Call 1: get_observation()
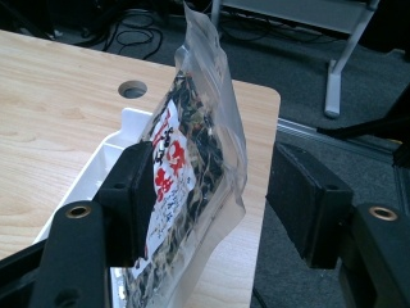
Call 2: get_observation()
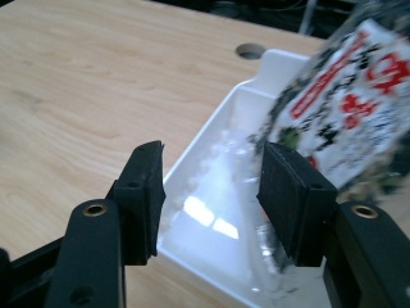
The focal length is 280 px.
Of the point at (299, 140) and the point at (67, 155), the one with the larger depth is the point at (67, 155).
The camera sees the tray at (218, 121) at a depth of 299 millimetres.
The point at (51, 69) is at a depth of 427 millimetres.
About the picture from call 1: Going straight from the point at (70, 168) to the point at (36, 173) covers 45 millimetres.
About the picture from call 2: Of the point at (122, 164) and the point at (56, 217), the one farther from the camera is the point at (122, 164).
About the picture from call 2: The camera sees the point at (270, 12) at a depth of 1774 millimetres.
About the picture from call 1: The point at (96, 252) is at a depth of 55 millimetres.
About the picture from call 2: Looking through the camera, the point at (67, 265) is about 52 millimetres away.
